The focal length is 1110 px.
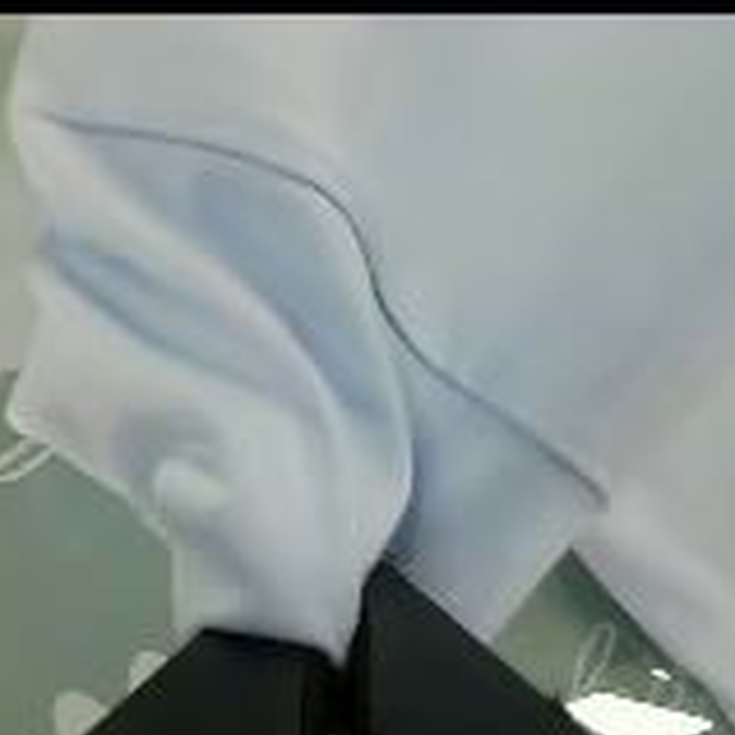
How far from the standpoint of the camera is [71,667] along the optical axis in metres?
0.248

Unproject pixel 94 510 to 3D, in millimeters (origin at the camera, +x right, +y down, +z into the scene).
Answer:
(-62, 33, 251)

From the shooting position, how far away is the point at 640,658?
314 millimetres

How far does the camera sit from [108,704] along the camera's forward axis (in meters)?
0.252

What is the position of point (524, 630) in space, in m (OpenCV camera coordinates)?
(0.043, 0.072, 0.299)

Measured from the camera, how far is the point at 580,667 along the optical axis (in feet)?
1.007

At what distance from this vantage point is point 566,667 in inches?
12.02

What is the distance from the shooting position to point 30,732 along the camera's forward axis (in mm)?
244

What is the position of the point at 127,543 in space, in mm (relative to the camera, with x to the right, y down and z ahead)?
(-55, 40, 254)

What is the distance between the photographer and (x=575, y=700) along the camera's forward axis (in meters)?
0.307

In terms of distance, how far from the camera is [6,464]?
0.243 metres

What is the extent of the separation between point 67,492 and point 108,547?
16 millimetres

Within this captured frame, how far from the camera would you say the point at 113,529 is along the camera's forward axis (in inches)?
9.94

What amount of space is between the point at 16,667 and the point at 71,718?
1.8 cm
